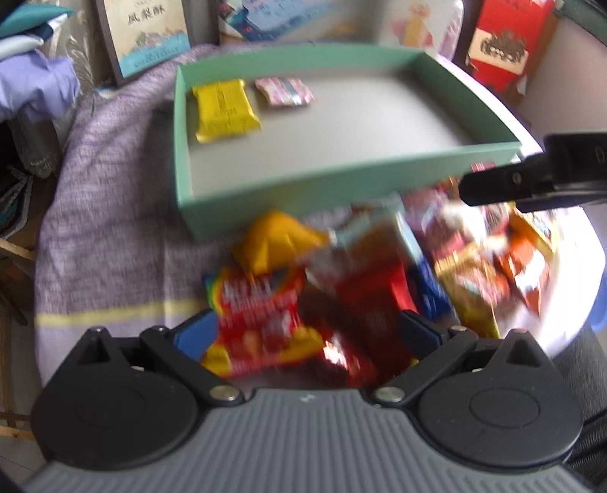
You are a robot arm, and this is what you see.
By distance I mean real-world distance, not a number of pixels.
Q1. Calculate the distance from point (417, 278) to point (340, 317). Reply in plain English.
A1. Approximately 5.7 cm.

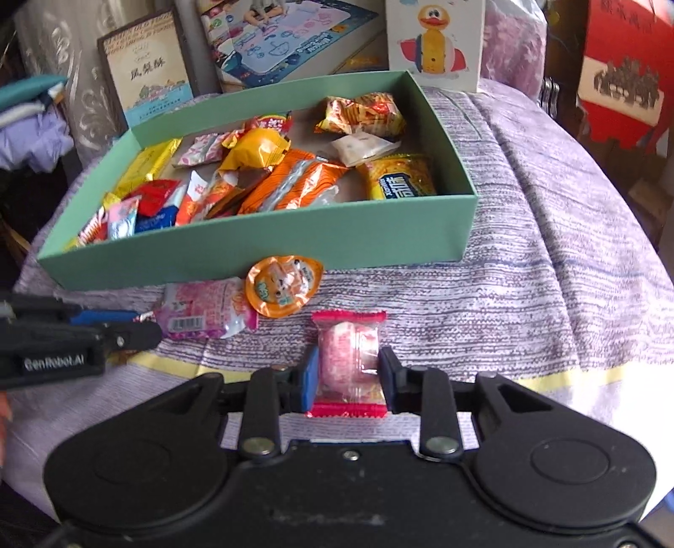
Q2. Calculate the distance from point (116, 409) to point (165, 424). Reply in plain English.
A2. Approximately 16.7 cm.

